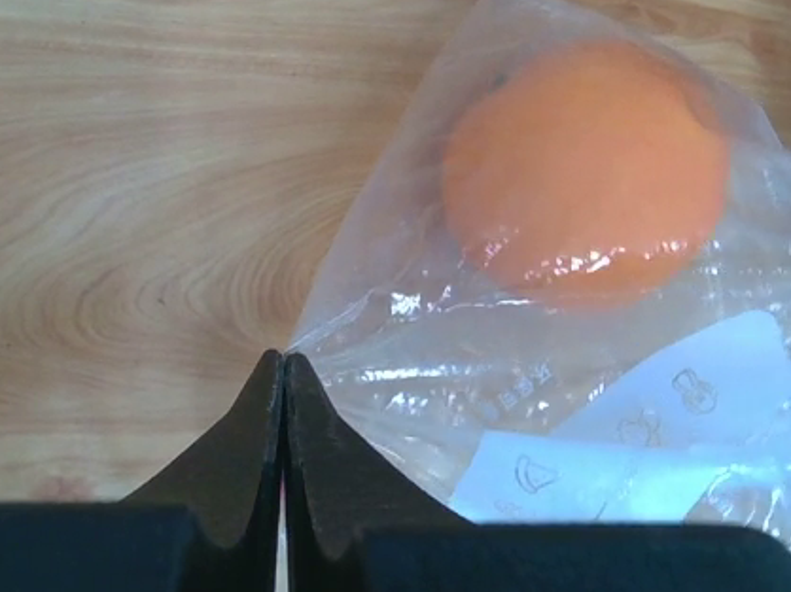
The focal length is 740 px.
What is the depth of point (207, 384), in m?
0.20
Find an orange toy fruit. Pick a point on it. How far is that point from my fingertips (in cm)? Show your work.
Where the fingertips would meet: pixel (283, 378), depth: about 14.9 cm
Orange toy fruit: pixel (585, 176), depth: about 19.2 cm
Ahead = object depth - fingertip depth = 19.2 - 14.9 = 4.3 cm
Right of the fingertips: about 7.9 cm
Down from the fingertips: about -4.6 cm
Straight-line distance = sqrt(ahead^2 + right^2 + down^2) = sqrt(4.3^2 + 7.9^2 + (-4.6)^2) = 10.1 cm
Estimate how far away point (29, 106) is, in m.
0.18
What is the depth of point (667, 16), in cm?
28.0
